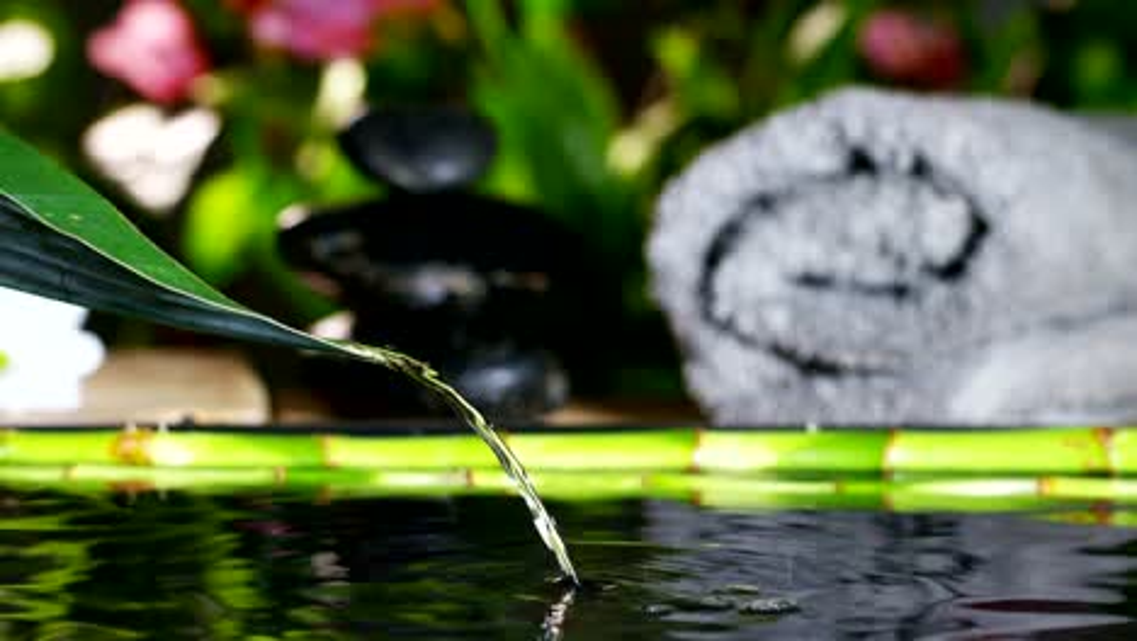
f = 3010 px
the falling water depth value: 2.5 ft
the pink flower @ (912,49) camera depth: 5.1 ft
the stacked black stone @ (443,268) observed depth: 4.2 ft
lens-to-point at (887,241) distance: 4.1 ft
